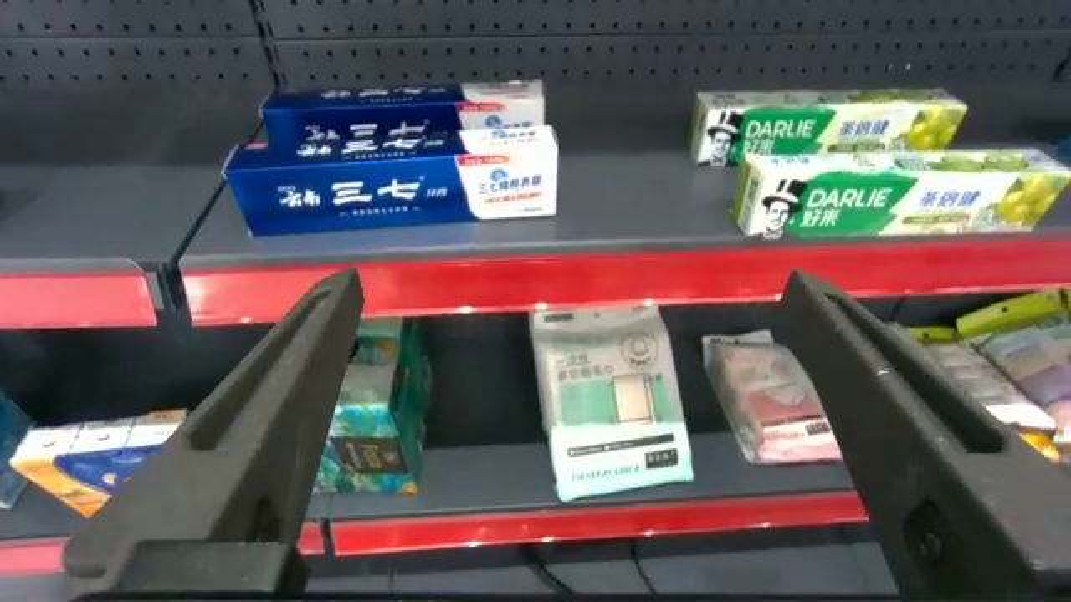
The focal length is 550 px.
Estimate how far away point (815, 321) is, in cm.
11.8
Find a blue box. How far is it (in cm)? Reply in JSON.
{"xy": [447, 176], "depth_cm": 39.0}
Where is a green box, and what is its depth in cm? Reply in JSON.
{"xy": [370, 460], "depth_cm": 61.5}
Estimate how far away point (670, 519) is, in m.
0.671
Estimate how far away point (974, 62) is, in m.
0.627
